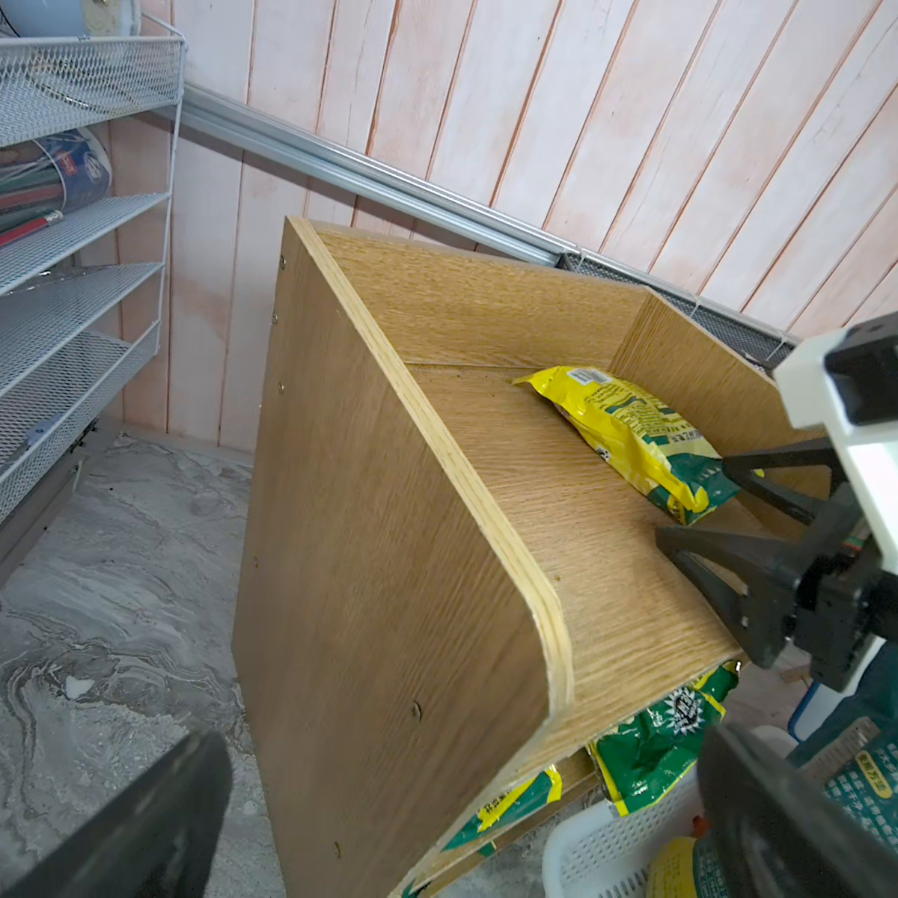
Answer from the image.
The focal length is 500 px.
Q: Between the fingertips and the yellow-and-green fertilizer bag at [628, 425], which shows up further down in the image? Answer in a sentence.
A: The fingertips are further down in the image.
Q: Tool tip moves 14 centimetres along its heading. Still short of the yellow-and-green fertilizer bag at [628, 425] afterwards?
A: yes
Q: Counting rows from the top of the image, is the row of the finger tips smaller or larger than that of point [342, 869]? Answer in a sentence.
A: The row number is smaller for the finger tips.
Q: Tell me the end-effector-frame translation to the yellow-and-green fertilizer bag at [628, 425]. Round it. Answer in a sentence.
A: The fingertips will meet the yellow-and-green fertilizer bag at [628, 425] after a gripper-frame move of 10 centimetres right, 3 centimetres down and 22 centimetres forward.
